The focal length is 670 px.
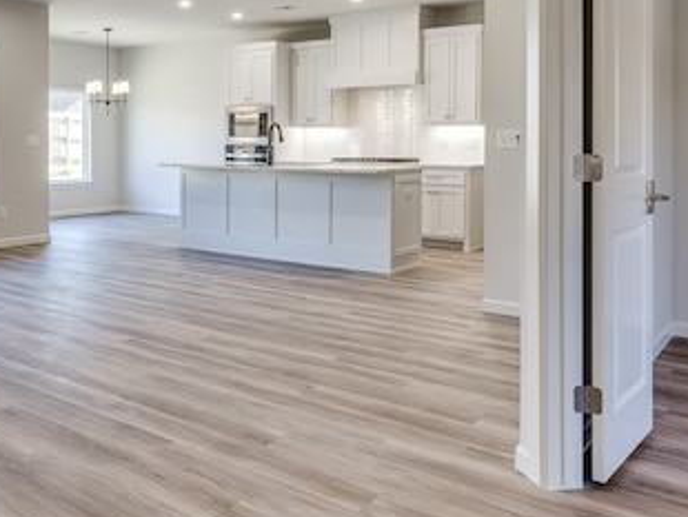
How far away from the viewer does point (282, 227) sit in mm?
6755

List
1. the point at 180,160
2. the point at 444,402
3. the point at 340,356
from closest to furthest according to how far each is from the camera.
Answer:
1. the point at 444,402
2. the point at 340,356
3. the point at 180,160

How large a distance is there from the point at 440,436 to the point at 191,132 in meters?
8.66

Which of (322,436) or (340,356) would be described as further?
(340,356)

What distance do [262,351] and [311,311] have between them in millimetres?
964

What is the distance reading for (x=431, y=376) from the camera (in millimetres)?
3601

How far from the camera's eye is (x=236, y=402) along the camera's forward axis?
3.17 metres

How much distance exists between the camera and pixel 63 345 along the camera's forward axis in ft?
13.0

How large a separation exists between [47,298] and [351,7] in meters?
5.17

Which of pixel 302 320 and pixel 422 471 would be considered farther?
pixel 302 320

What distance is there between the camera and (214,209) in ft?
23.7

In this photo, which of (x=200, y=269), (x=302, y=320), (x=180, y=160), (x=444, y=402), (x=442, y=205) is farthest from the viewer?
(x=180, y=160)

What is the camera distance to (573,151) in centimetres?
231

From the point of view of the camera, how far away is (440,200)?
7.87 metres

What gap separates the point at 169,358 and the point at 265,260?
311cm

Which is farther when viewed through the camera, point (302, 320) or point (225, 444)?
point (302, 320)

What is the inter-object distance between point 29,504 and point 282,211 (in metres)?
4.64

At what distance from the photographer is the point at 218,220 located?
7.19 m

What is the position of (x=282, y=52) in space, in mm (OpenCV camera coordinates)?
(-874, -2930, 9072)

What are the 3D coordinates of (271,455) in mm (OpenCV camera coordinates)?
(-287, 732, 2677)

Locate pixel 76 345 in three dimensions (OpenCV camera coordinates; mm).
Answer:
(-1596, 498, 3963)

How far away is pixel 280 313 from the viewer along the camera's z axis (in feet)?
15.6

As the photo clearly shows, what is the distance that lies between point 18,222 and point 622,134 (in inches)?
282
